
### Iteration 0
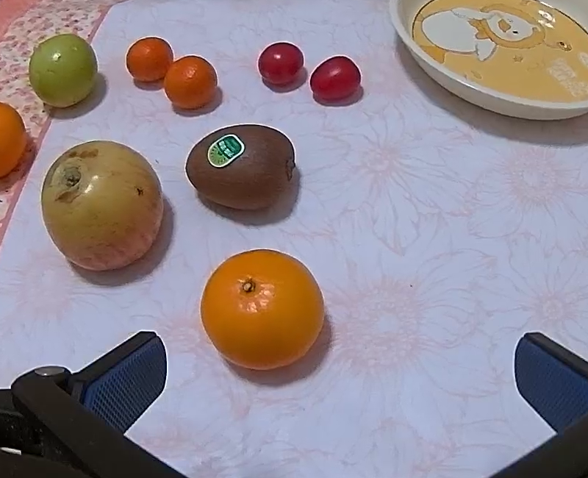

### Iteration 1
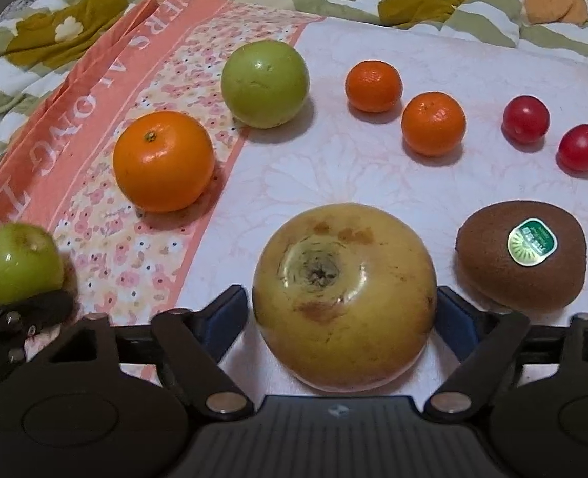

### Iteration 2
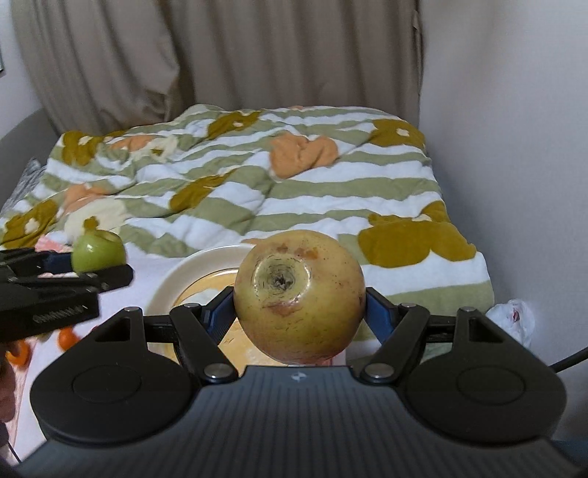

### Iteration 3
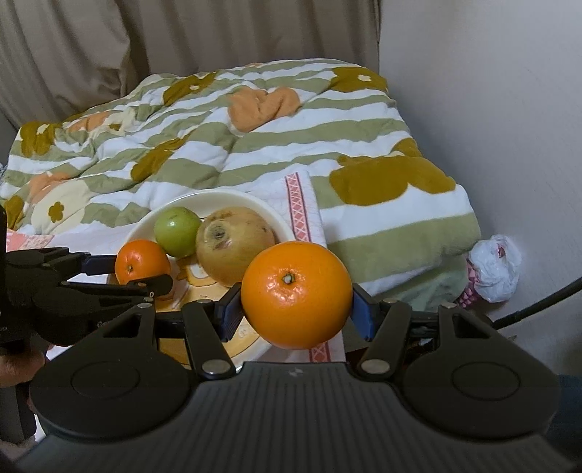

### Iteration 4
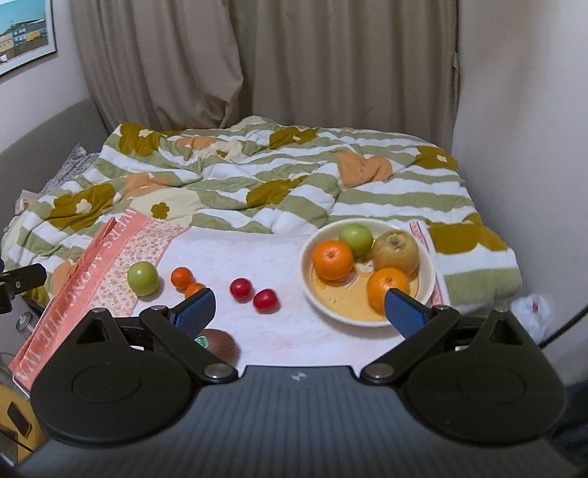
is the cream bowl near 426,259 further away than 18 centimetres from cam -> Yes
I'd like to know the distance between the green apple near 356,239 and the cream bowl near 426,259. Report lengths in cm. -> It comes to 11.3 centimetres.
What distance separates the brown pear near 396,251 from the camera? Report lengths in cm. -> I'd estimate 35.6 centimetres.
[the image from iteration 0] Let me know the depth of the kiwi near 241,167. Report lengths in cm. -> Maybe 29.7 centimetres.
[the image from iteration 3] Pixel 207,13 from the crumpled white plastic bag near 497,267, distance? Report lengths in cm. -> About 139.9 centimetres apart.
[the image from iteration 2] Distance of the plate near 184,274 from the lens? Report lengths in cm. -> Somewhere near 31.9 centimetres.
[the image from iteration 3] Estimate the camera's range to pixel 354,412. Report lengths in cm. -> It's 4.2 centimetres away.
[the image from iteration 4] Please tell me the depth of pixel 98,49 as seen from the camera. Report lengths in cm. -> About 106.6 centimetres from the camera.
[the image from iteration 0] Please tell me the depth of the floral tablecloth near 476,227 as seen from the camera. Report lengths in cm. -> Close to 31.2 centimetres.
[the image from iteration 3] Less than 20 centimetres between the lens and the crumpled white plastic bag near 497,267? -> No
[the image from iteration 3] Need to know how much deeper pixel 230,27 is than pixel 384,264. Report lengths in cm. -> 56.7 centimetres behind.
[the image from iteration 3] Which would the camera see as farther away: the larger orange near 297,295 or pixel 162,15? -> Looks like pixel 162,15.
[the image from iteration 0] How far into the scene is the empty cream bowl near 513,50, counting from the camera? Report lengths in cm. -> Estimated at 38.8 centimetres.
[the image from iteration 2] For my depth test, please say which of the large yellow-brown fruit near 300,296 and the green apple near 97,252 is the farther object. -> The green apple is further.
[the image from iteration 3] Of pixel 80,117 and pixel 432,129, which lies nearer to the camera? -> Pixel 432,129 is nearer the lens.
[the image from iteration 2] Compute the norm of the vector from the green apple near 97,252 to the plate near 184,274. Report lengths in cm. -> I get 15.6 centimetres.
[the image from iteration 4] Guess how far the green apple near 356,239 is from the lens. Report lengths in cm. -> Its depth is about 39.9 centimetres.
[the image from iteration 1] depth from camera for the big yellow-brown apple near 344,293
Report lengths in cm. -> Around 11.5 centimetres.
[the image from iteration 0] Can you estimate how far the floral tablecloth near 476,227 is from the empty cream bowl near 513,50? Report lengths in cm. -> ~17.2 centimetres
